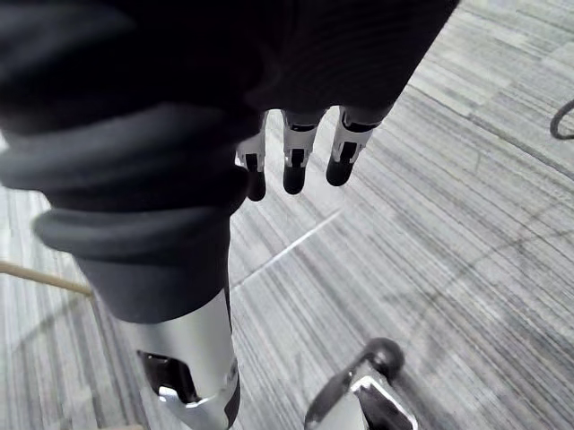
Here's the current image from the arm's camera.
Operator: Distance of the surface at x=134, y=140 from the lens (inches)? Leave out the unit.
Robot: 1.7
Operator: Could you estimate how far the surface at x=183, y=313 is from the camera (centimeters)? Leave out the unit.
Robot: 6.1
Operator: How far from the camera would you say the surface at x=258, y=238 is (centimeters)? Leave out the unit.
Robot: 60.2
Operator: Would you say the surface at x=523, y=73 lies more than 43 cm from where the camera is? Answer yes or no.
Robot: yes
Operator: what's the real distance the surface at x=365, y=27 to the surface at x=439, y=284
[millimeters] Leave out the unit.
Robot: 499
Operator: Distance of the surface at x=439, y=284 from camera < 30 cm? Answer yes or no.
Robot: no
